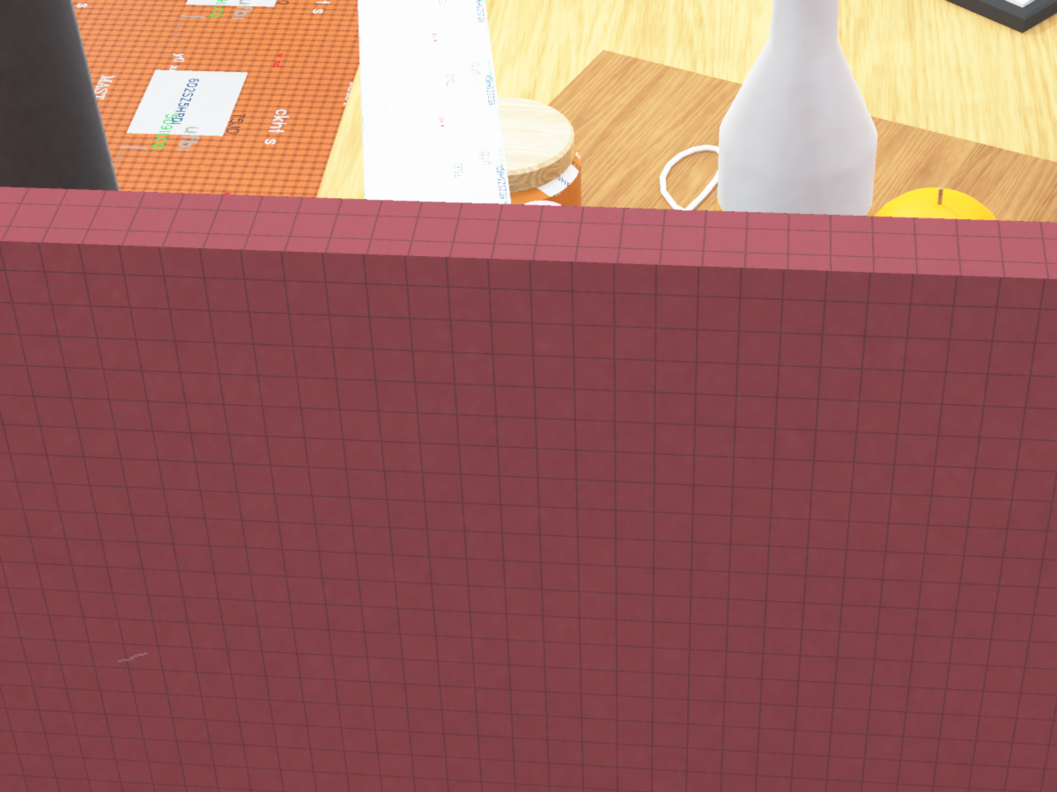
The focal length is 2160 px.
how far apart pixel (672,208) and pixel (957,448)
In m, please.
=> Approx. 0.87 meters.
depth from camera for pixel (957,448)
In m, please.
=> Approx. 0.46 meters.
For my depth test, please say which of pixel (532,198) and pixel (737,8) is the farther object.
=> Pixel (737,8).
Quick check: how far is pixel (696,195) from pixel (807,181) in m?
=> Approx. 0.32 meters.
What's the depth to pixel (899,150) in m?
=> Approx. 1.37 meters.
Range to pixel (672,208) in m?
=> Approx. 1.32 meters.
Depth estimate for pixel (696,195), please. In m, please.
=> Approx. 1.34 meters.
